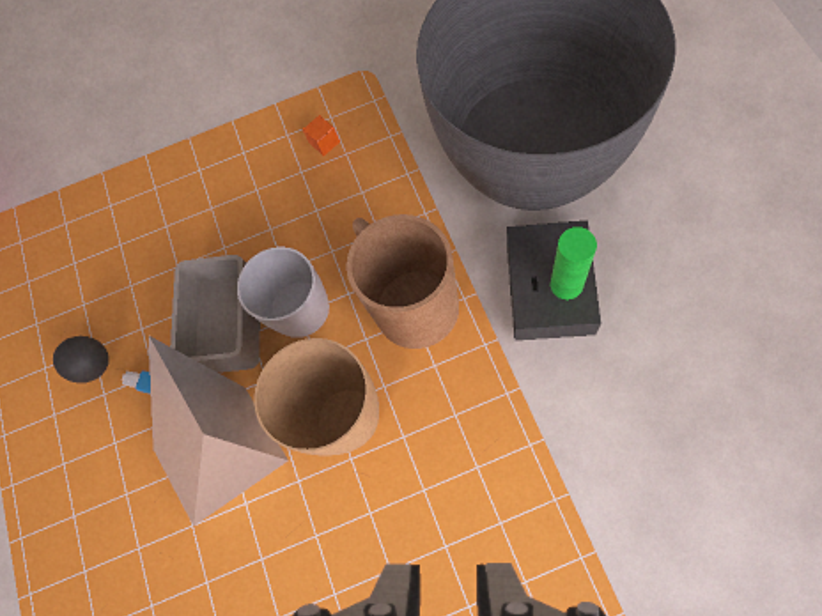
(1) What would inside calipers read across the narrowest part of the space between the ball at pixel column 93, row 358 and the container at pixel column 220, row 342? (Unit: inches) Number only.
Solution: 2.6
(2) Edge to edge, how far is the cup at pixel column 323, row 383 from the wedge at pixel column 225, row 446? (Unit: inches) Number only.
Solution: 0.8
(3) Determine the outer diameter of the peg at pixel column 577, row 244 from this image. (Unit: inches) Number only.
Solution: 1.0
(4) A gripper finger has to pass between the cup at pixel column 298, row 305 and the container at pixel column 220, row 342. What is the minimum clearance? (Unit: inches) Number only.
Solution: 0.2
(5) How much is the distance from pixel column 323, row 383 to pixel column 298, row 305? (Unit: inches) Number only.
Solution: 3.4
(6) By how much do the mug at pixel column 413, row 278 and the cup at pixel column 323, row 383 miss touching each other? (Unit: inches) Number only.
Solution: 1.4
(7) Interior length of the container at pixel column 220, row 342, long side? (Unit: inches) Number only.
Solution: 3.2
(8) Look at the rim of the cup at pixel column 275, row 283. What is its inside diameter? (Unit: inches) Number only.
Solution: 2.3
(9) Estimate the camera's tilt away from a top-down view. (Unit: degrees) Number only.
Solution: 23
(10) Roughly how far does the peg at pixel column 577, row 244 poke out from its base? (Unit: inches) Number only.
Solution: 2.7
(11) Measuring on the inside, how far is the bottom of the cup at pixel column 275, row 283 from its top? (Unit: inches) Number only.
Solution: 2.1
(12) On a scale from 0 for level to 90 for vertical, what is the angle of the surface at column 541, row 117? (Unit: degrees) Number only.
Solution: 0
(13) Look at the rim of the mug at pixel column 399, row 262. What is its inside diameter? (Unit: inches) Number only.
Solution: 2.7
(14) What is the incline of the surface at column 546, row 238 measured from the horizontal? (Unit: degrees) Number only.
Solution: 0
